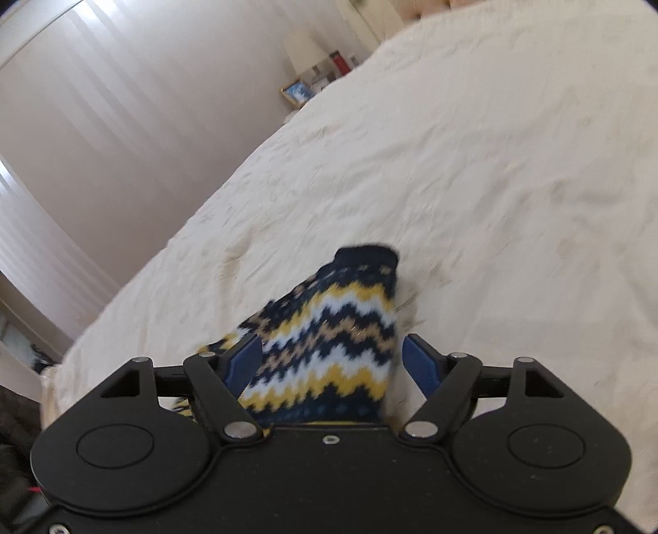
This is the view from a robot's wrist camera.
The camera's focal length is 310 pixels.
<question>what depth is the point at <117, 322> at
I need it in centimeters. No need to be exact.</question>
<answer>60 centimetres.</answer>
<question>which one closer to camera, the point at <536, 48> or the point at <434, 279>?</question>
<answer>It's the point at <434, 279>.</answer>
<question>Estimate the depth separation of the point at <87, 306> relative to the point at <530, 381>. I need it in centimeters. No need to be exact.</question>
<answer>The point at <87, 306> is farther by 119 centimetres.</answer>
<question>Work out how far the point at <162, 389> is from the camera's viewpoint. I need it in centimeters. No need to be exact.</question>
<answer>The camera is 8 centimetres from the point at <162, 389>.</answer>
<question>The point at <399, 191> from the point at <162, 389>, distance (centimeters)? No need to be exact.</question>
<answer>Around 32 centimetres.</answer>
